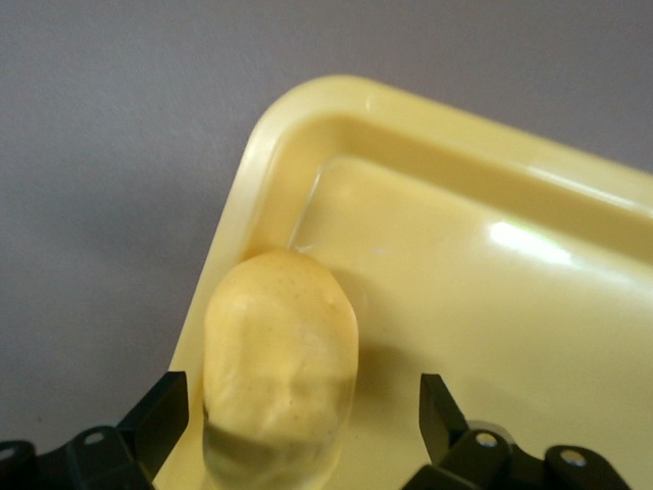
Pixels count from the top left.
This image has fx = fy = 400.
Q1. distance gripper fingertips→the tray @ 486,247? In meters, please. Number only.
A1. 0.102

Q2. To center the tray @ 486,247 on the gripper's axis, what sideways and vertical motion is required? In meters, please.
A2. right 0.079, up 0.062

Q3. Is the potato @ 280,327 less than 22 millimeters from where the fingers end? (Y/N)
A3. N

